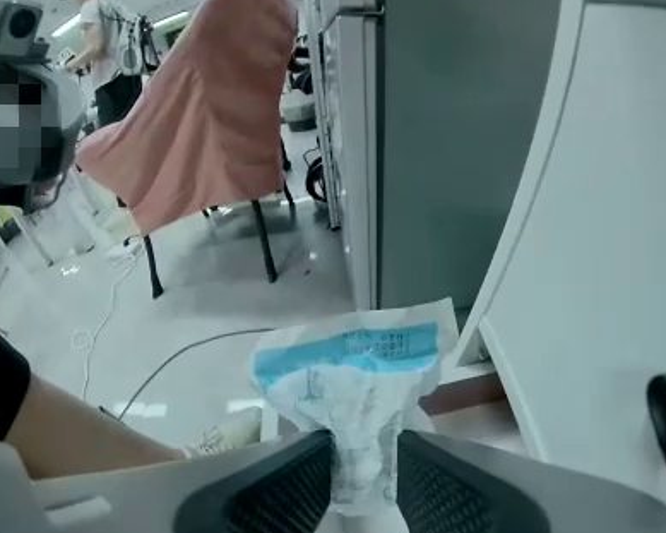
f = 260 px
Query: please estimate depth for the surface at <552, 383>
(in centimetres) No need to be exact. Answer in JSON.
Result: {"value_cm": 8}
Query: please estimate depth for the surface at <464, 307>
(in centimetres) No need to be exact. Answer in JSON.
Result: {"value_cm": 67}
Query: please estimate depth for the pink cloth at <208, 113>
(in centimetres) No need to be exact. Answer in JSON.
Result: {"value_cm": 59}
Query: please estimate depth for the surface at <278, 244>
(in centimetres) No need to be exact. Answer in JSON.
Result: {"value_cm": 111}
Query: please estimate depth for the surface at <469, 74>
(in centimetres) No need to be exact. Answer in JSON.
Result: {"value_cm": 30}
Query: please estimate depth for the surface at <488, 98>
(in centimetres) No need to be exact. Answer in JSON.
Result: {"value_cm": 32}
